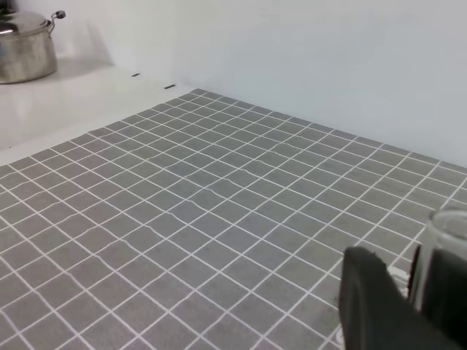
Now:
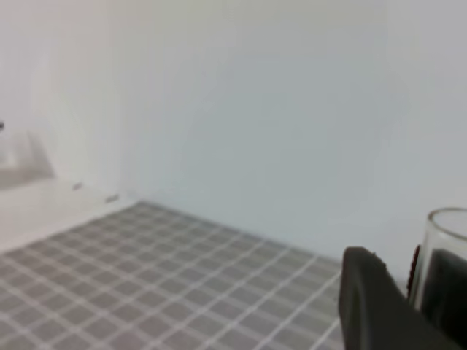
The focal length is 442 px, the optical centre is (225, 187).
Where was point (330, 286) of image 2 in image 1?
[367, 160]
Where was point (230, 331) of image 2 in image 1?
[283, 191]
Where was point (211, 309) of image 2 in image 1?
[267, 176]
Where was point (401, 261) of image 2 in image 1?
[431, 139]
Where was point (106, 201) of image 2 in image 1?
[164, 88]
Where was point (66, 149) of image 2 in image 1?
[124, 38]
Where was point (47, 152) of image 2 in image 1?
[106, 42]
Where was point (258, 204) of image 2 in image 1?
[306, 91]
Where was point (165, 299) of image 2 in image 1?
[229, 168]
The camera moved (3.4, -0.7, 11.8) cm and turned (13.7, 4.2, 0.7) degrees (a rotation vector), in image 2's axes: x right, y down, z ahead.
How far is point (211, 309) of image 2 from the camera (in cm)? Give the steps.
Same point in image 1: (267, 176)
Lens distortion: small
With the camera's turn undone = (267, 176) rotated by (-13.7, -4.2, -0.7) degrees = (235, 283)
Parallax in y = 283 - 309 = -26 px
Pixels from centre = 283 - 187 = 96 px
Depth = (focal length · move down - pixels from centre · move ahead) / parallax = (442 · (-0.7) - 96 · 11.8) / (-26) = (-309.4 - 1132.8) / (-26) = -1442.2 / (-26) = 55.5 cm
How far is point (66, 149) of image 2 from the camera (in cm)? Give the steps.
Same point in image 1: (124, 38)
Lens distortion: small
With the camera's turn undone = (124, 38) rotated by (-13.7, -4.2, -0.7) degrees = (94, 149)
Parallax in x = 94 - 66 = 28 px
Pixels from centre = 94 - 225 = -131 px
Depth = (focal length · move right - pixels from centre · move ahead) / parallax = (442 · 3.4 - (-131) · 11.8) / 28 = (1502.8 - (-1545.8)) / 28 = 3048.6 / 28 = 108.9 cm
